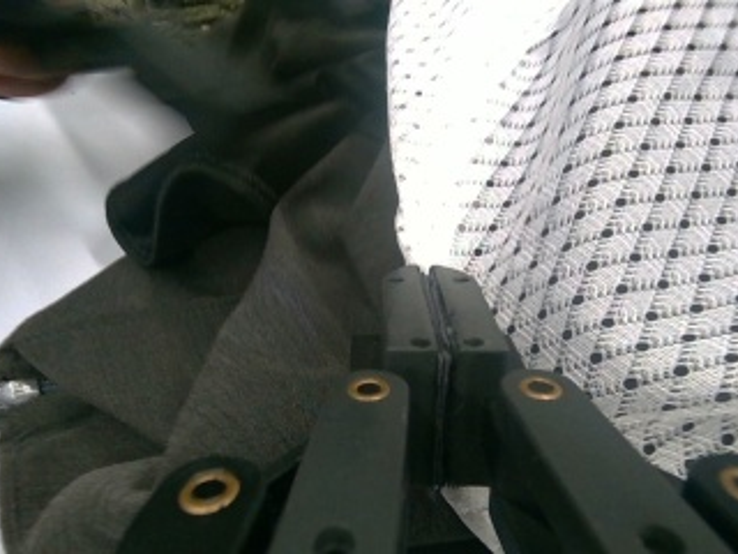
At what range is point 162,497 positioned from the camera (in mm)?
55

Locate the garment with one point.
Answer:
[243, 324]

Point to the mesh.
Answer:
[681,231]

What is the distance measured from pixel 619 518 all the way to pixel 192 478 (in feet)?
0.150

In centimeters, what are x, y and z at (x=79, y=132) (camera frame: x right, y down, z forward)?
(-16.4, -8.2, 28.7)

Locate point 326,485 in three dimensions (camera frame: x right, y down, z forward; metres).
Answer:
(-0.005, 0.022, 0.053)

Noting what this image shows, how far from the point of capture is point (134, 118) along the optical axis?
0.974ft

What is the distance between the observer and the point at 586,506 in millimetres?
50

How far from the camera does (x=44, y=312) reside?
20.2cm

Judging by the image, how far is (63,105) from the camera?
303 mm

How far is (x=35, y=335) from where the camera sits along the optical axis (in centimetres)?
19.4

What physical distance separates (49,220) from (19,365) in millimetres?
83

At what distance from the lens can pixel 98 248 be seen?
0.775ft

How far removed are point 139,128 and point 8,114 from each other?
7.9 cm

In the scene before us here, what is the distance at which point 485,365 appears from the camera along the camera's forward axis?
0.078 metres
